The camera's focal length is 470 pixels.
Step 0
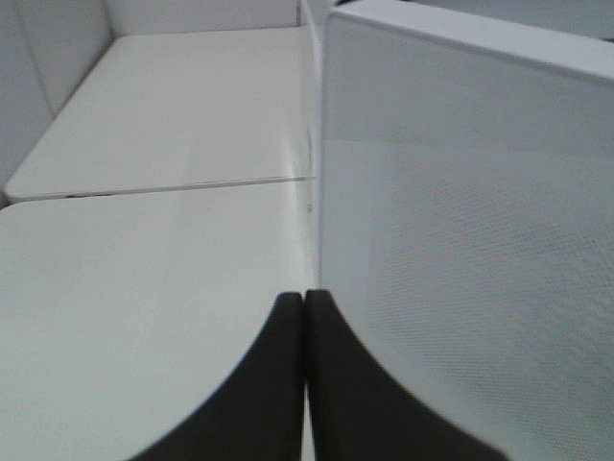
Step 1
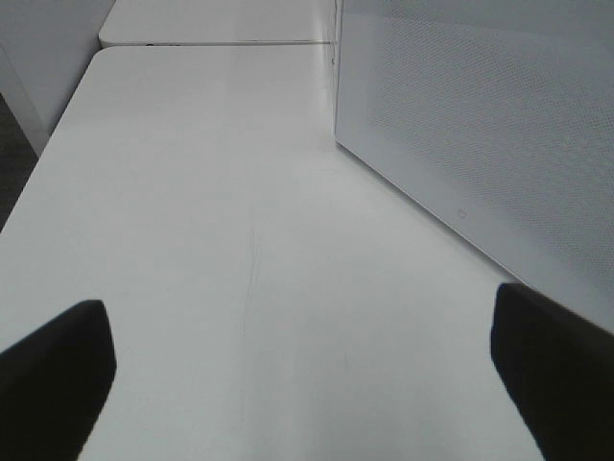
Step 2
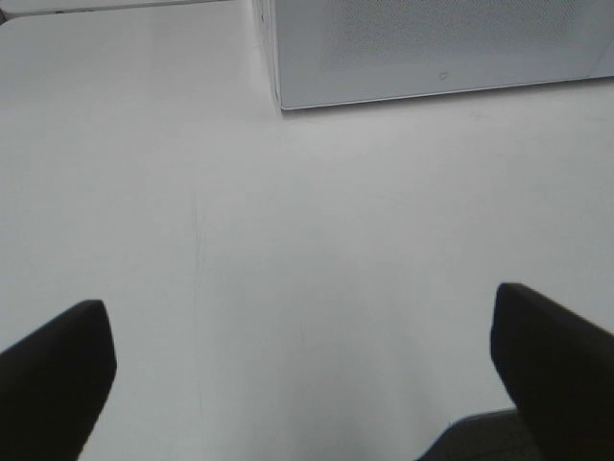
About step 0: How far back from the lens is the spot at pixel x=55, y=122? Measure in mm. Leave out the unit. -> 735
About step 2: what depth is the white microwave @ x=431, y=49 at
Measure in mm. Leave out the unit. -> 486
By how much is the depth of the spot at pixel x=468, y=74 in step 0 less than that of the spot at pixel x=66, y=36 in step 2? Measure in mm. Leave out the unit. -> 451
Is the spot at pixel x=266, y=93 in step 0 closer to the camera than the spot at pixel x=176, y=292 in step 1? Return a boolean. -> False
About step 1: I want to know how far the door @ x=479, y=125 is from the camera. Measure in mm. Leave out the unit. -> 383
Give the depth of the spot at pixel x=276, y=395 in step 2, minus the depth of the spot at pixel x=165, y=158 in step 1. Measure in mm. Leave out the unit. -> -209
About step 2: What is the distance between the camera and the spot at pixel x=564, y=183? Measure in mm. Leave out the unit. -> 471
